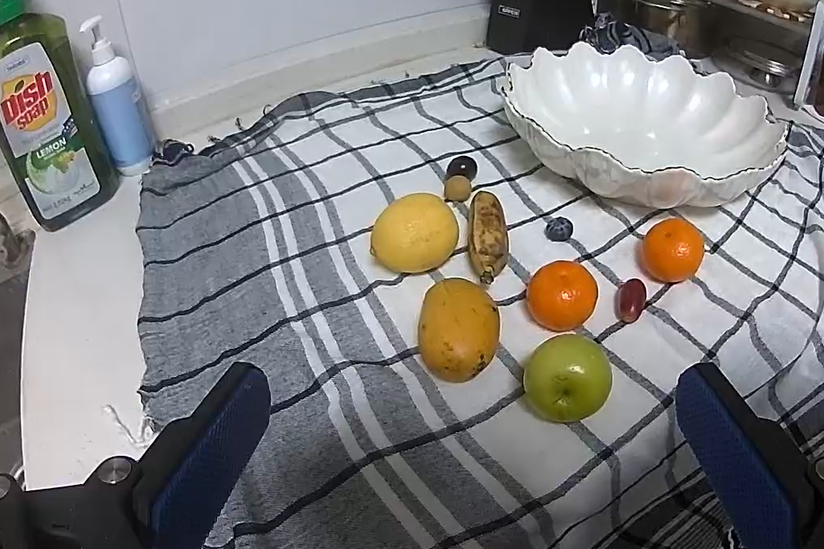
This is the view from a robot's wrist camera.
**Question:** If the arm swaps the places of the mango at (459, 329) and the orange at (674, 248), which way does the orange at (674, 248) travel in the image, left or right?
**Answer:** left

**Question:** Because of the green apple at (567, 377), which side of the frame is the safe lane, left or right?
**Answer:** left

